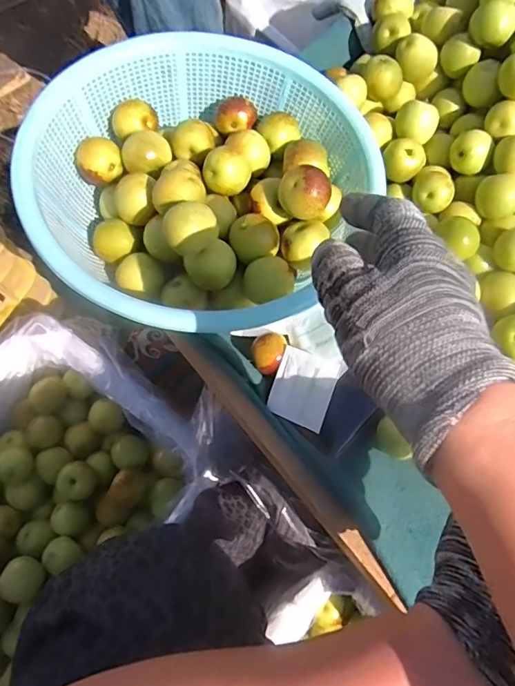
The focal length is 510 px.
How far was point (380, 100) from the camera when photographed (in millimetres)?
484

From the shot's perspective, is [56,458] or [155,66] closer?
[155,66]

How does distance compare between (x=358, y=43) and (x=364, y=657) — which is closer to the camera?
(x=364, y=657)

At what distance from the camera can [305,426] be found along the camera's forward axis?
0.39 m

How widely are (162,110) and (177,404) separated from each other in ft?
1.17

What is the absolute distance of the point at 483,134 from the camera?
44.5 centimetres

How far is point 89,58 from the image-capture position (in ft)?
1.31

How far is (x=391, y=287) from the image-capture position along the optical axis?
0.20 m

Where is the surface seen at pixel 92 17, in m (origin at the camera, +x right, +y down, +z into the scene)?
(-0.332, -0.654, 1.016)

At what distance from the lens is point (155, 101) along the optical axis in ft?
1.49

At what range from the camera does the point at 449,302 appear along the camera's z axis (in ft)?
0.63

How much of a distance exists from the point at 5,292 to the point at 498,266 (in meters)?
0.56

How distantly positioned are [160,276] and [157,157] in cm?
9.7

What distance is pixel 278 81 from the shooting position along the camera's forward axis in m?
0.44

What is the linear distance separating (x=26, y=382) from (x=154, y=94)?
1.171ft

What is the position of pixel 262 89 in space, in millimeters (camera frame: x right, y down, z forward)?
(5, -226, 451)

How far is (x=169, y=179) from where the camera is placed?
37.0cm

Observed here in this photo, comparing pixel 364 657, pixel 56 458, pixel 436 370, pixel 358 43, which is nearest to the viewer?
pixel 436 370

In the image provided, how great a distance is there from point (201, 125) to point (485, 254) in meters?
0.27

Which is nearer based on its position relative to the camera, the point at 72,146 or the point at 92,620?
the point at 92,620

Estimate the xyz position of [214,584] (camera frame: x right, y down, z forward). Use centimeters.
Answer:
(-2.5, 13.9, 29.2)

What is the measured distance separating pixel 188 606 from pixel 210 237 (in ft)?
0.77

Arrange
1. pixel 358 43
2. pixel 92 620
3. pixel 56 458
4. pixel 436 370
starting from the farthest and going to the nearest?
pixel 56 458
pixel 358 43
pixel 92 620
pixel 436 370
